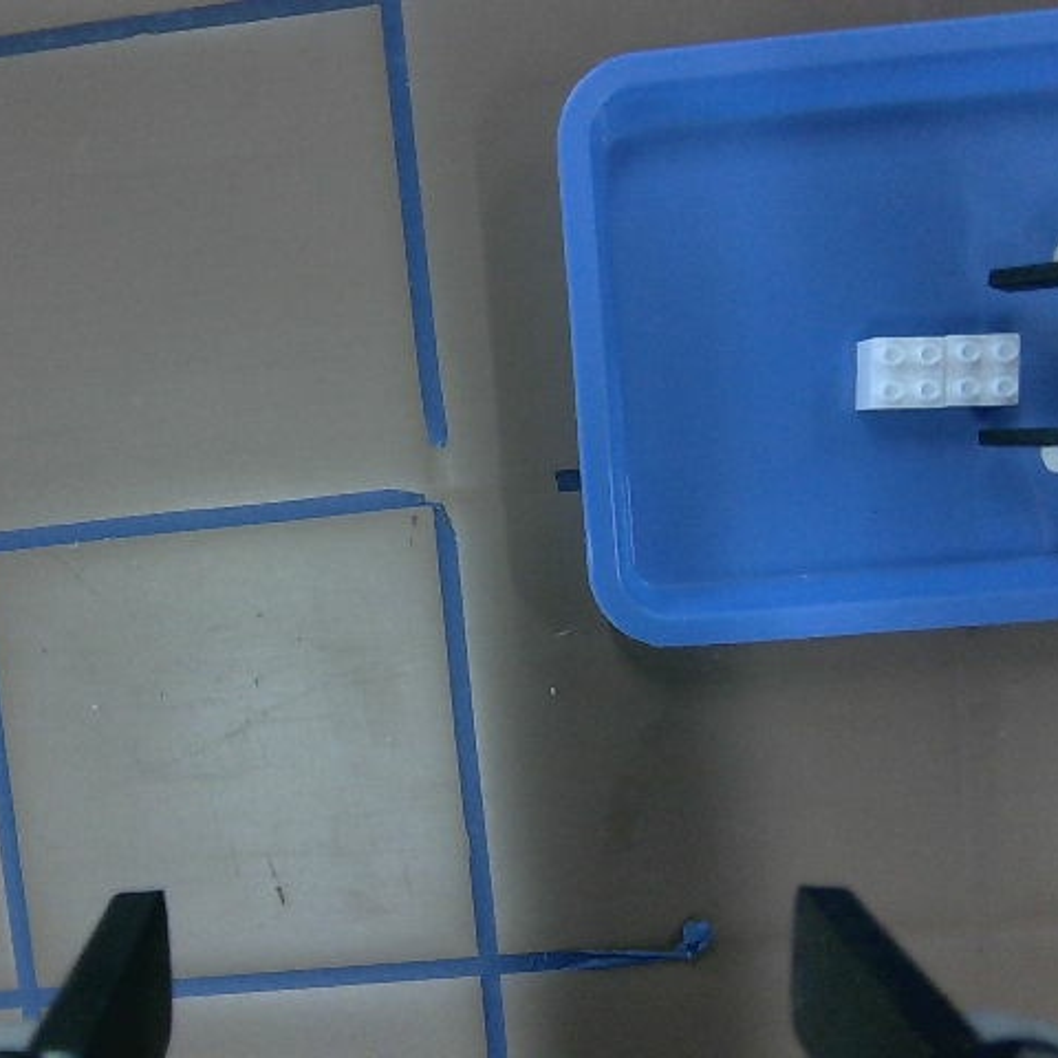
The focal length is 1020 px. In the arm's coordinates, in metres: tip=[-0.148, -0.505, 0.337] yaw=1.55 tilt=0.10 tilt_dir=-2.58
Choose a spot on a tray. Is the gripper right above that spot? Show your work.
Tray: at (688, 508)
Going straight down, the gripper lands at: (476, 627)
Offset right in the image ≈ 0.103 m
Offset up in the image ≈ 0.057 m
Image right, in the arm's axes = (cos(yaw), sin(yaw)) = (cos(1.55), sin(1.55)) = (0.021, 1.000)
Image up, in the arm's axes = (-sin(yaw), cos(yaw)) = (-1.000, 0.021)
Move = offset right · image right + offset up · image up = 0.103 · (0.021, 1.000) + 0.057 · (-1.000, 0.021) = (-0.055, 0.104) m
Target = tip + move = (-0.148, -0.505) + (-0.055, 0.104) = (-0.203, -0.401) m
Distance to move = √((-0.055)² + 0.104²) = 0.118 m
Lined up (within 0.02 m)? 0.118 ≥ 0.02, so no
